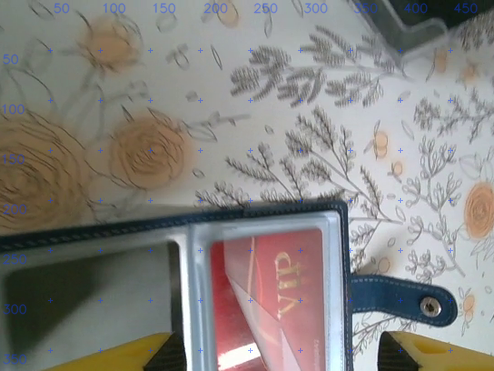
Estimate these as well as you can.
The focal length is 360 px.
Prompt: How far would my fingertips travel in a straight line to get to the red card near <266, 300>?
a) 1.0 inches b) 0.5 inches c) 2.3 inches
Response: c) 2.3 inches

